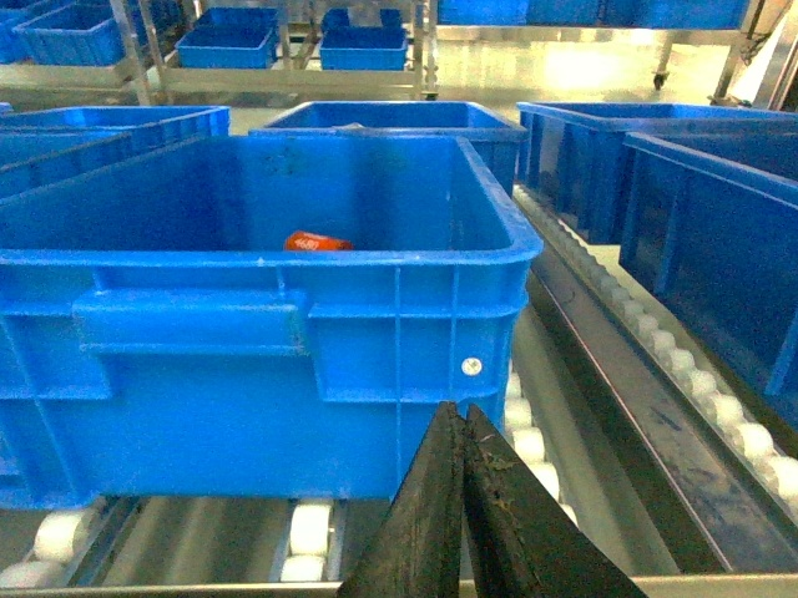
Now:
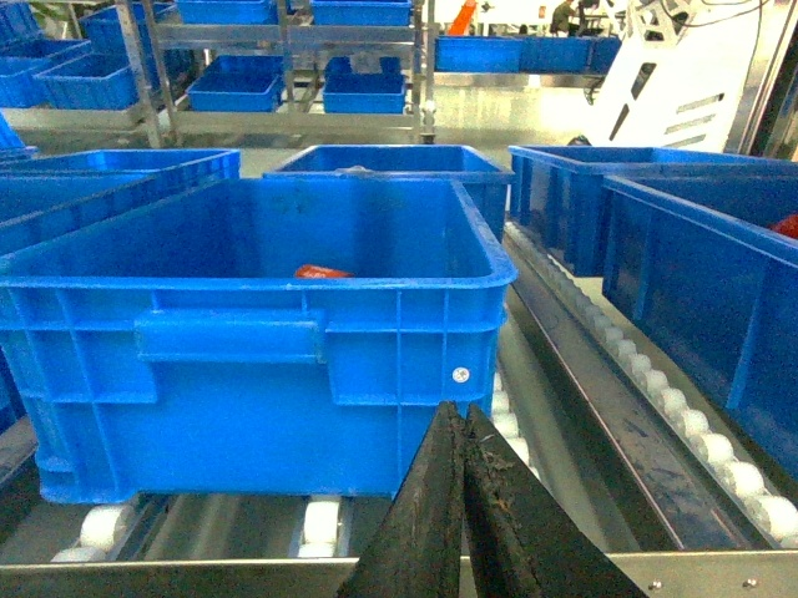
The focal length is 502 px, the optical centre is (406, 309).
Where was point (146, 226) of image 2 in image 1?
[112, 188]
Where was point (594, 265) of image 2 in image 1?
[610, 232]
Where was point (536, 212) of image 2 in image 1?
[547, 174]
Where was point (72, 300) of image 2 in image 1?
[1, 279]
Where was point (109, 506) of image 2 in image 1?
[66, 512]
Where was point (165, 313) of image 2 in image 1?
[111, 295]
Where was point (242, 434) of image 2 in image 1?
[215, 433]
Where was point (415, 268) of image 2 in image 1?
[417, 235]
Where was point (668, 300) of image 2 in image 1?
[697, 272]
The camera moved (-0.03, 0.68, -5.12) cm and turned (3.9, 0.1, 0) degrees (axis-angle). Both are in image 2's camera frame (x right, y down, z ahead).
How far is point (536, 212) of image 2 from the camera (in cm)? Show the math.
Match in image 1: (547, 174)
Lens distortion: small
Corrected for the turn = (547, 174) rotated by (-3.9, -0.1, 0) degrees = (544, 210)
Parallax in x = 544 - 536 = 8 px, too small to triangulate
Estimated depth ≈ 95.6 cm
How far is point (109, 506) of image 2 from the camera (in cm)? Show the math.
Match in image 1: (66, 512)
Lens distortion: small
Corrected for the turn = (66, 512) rotated by (-3.9, -0.1, 0) degrees = (54, 553)
Parallax in x = 54 - 109 = -55 px
Pixels from centre = 54 - 406 = -352 px
Depth = (focal length * move right - pixels from centre * move ahead) / parallax = (502 * (-0.03) - (-352) * (-5.12)) / (-55) = (-15.06 - 1802.24) / (-55) = -1817.3 / (-55) = 33.0 cm
